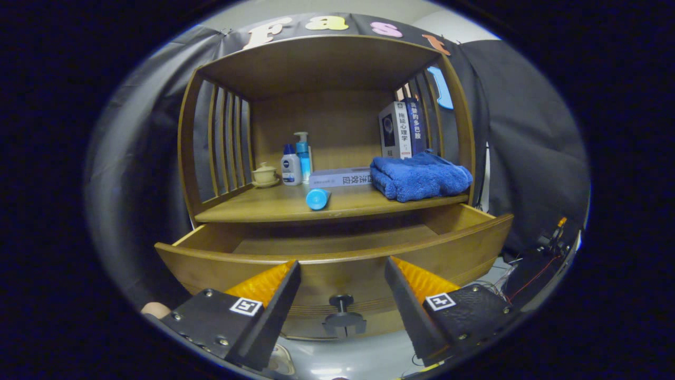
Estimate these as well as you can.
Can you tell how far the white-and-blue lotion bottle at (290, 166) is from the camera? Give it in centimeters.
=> 48.6
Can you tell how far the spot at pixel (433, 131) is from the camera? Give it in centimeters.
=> 36.3
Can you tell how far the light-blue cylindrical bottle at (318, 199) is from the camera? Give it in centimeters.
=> 25.5
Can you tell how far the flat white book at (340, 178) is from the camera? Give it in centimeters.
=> 43.6
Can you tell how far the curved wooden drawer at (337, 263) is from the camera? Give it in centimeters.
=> 14.5
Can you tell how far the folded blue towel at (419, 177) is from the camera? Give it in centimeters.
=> 25.4
